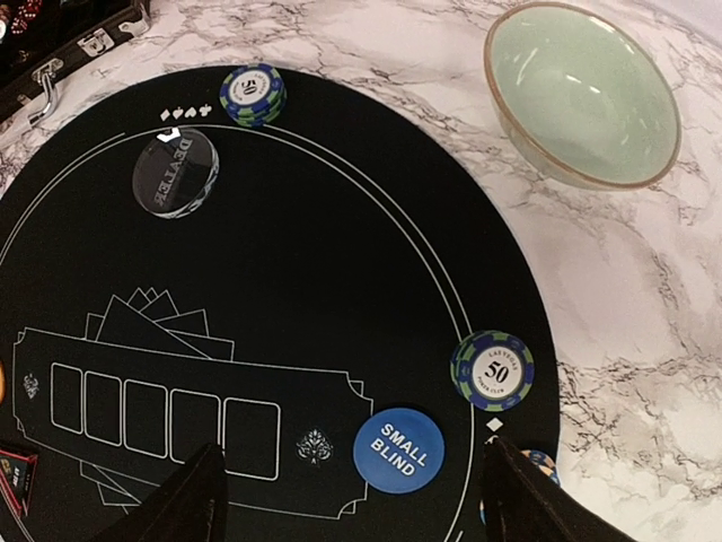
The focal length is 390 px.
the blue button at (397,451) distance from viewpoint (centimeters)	18.9
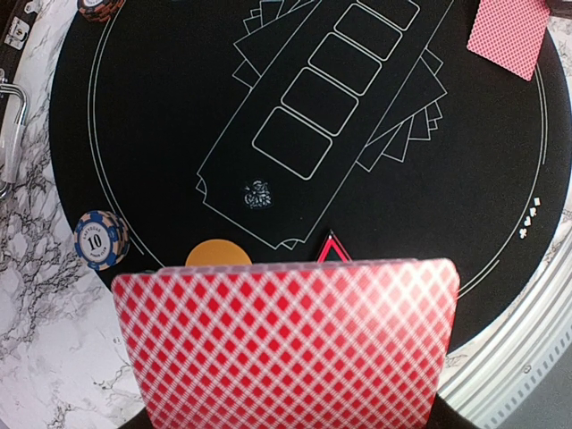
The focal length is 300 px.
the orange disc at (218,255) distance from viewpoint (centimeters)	19.9
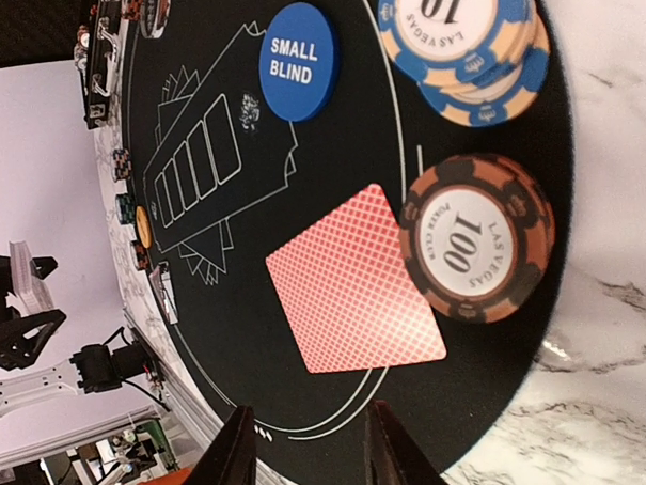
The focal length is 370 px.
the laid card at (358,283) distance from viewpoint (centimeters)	13.9
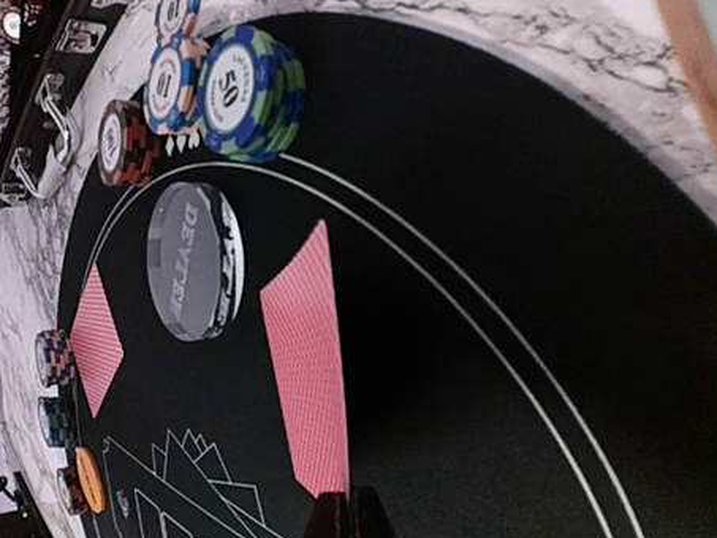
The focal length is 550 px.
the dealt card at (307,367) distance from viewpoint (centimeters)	16.2
